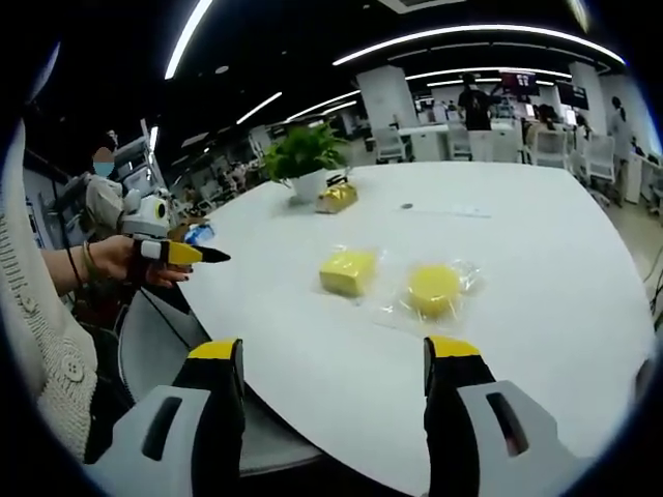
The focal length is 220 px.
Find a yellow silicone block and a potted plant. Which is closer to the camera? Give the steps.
Yellow silicone block: pixel (346, 274), depth ≈ 37.0 cm
Potted plant: pixel (300, 159), depth ≈ 73.3 cm
Compare the depths: 37.0 < 73.3
Answer: yellow silicone block
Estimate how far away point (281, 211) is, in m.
0.969
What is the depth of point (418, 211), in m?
0.583
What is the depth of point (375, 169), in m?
1.178
